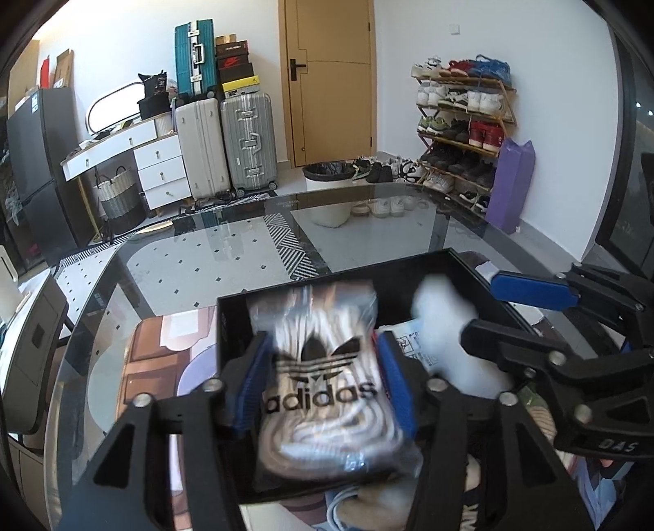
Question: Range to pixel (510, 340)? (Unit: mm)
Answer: 83 mm

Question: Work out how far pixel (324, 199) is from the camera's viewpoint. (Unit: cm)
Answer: 49.1 cm

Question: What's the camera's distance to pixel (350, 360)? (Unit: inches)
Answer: 4.0 in

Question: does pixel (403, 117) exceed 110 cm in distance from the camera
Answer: yes

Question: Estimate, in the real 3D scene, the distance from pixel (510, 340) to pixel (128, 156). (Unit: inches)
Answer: 91.8 in

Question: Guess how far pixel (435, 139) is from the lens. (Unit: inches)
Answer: 54.5 in

